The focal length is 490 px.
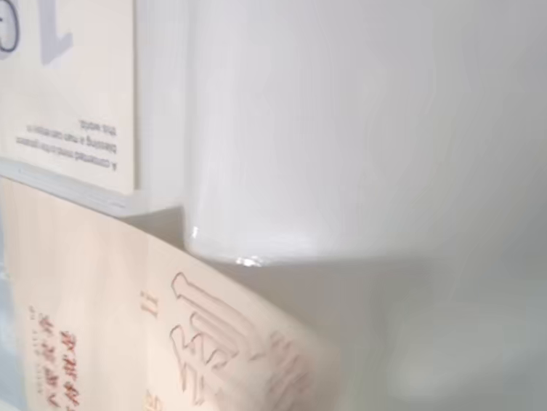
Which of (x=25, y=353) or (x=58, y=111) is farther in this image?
(x=25, y=353)

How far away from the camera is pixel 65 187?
15.2cm

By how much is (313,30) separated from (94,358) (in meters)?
0.12

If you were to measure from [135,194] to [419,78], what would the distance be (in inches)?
3.14

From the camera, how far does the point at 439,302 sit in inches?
4.12

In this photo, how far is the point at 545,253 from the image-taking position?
94 millimetres

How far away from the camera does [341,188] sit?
0.356ft

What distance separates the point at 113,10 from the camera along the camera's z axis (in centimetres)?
13.1

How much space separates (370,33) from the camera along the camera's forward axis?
100 millimetres

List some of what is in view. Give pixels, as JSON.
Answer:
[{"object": "cream card", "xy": [228, 405]}]

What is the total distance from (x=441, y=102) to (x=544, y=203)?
0.084 ft

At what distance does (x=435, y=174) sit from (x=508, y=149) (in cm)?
1.3

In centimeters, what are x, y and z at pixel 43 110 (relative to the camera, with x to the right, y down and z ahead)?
(-7.0, -2.6, 15.1)

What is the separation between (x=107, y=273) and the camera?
149 millimetres

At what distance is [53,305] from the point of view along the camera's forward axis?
16.7 centimetres

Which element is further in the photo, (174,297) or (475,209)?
(174,297)

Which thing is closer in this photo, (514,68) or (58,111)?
(514,68)

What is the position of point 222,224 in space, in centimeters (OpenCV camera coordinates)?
(-1.3, 0.5, 12.4)
